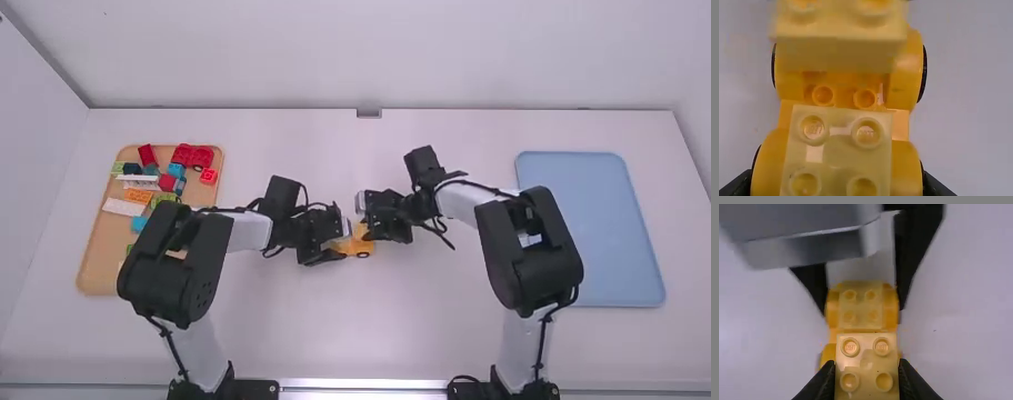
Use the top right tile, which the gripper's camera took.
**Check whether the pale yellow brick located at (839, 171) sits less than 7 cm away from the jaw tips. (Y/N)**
Y

